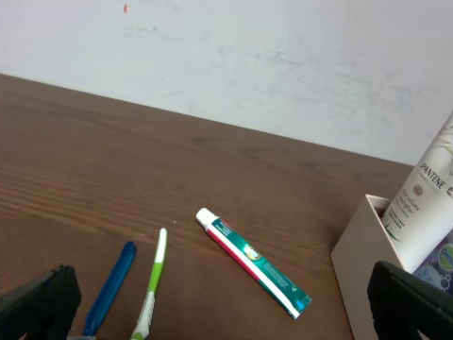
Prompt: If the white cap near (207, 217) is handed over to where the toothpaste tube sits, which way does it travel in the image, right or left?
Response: right

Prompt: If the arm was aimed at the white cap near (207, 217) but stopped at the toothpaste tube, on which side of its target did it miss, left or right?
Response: right

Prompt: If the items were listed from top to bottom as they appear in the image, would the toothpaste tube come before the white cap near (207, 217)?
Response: no

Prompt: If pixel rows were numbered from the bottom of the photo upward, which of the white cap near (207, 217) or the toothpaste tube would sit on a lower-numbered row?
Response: the toothpaste tube

